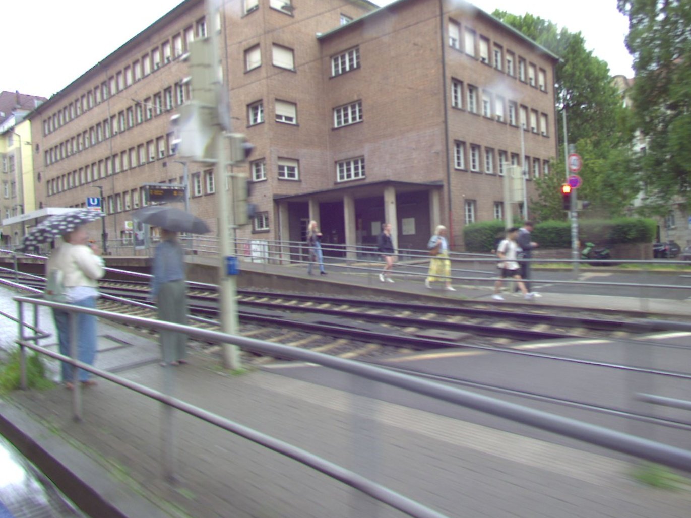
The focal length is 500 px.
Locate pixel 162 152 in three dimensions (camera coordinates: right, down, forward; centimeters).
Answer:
(-1420, -806, 4005)

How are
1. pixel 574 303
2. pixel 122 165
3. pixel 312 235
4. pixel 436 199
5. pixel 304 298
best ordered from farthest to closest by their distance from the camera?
pixel 122 165 > pixel 436 199 > pixel 312 235 > pixel 304 298 > pixel 574 303

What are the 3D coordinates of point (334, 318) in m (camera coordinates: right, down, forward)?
(-0.20, 1.14, 9.91)

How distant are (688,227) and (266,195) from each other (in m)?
41.9

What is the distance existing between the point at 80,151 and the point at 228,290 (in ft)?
178

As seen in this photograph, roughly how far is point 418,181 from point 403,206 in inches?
65.0

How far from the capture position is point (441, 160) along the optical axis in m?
26.8

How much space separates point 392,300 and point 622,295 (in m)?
5.67

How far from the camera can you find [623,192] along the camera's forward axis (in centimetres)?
2076

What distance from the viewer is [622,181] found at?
20.6 metres

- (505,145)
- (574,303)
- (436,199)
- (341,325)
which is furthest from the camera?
(505,145)

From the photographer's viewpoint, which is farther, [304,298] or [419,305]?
[304,298]

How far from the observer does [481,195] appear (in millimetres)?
29590

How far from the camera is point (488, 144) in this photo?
30.4m

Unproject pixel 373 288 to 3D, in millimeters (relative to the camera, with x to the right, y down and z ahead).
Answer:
(765, 761, 13344)

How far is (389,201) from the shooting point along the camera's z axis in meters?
24.2

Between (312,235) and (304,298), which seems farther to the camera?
(312,235)

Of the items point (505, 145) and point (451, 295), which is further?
point (505, 145)

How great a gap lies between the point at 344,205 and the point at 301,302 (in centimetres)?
1898

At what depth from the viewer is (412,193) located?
28.3 metres

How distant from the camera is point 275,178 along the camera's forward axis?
30091 millimetres

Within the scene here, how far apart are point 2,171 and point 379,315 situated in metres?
77.0

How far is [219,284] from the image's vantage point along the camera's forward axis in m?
5.63
